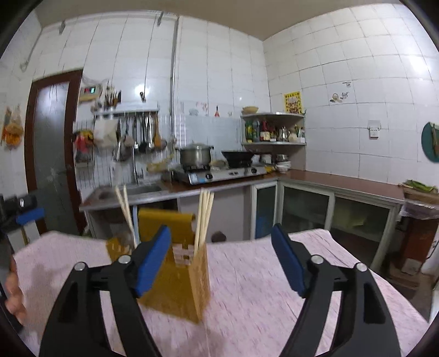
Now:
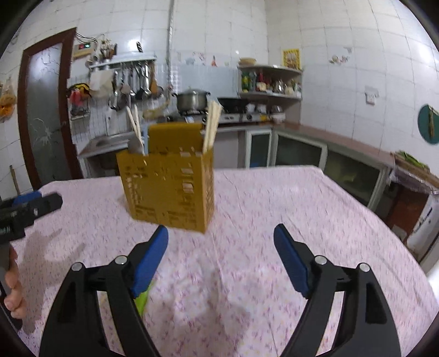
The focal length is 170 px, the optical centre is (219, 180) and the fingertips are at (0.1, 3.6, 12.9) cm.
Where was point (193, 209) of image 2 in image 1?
[186, 300]
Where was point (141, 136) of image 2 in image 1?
[130, 223]
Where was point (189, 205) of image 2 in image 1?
[182, 295]
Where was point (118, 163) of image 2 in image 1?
[109, 246]
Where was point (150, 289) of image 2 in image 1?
out of view
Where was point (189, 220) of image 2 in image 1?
[182, 311]
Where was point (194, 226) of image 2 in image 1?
[187, 317]
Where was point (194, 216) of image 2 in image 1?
[187, 307]
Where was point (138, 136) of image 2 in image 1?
[128, 221]
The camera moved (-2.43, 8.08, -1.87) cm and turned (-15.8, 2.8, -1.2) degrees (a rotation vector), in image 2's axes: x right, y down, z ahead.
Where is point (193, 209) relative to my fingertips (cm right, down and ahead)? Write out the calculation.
Match in image 1: (186, 300)
Lens distortion: too large to triangulate
Depth by eye ≈ 25.4 cm
Right of the camera ≈ -4.0 cm
Down from the camera ≈ 4.5 cm
Offset = (right, down, depth) − fingertips = (-4.0, 4.5, 25.4) − (0.1, 3.6, 12.9) = (-4.1, 0.9, 12.5) cm
Between the fingers? no
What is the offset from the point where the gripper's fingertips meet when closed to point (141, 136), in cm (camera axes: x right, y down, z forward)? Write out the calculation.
Match in image 1: (130, 223)
Lens distortion: too large to triangulate
Depth by eye ≈ 29.9 cm
Right of the camera ≈ -15.5 cm
Down from the camera ≈ -8.6 cm
Offset = (right, down, depth) − fingertips = (-15.5, -8.6, 29.9) − (0.1, 3.6, 12.9) = (-15.6, -12.2, 17.0) cm
Between the fingers? no
